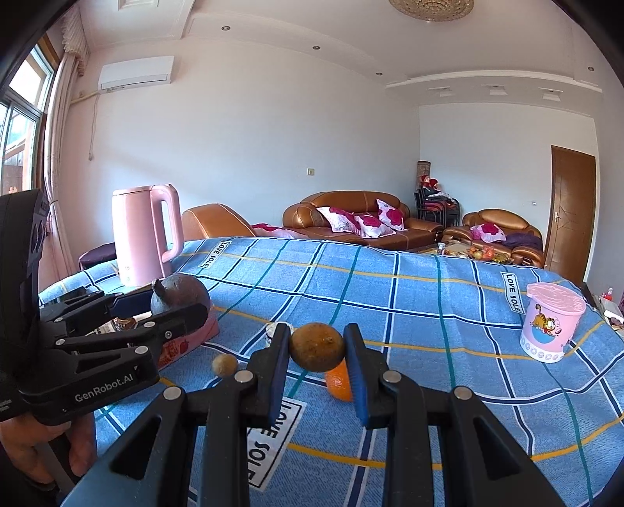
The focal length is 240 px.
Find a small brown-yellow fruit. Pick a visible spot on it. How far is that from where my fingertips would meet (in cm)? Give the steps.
Where the fingertips would meet: at (316, 334), depth ~ 12.9 cm
Small brown-yellow fruit: at (317, 347), depth ~ 10.7 cm
Forward = object depth - fingertip depth = 10.7 - 12.9 = -2.2 cm
Right of the fingertips ~ 0.0 cm
Down from the fingertips ~ 0.0 cm
Total distance = sqrt(forward**2 + right**2 + down**2) = sqrt((-2.2)**2 + 0.0**2 + 0.0**2) = 2.2 cm
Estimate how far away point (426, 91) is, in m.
2.920
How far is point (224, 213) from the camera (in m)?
1.310
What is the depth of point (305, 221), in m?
2.491
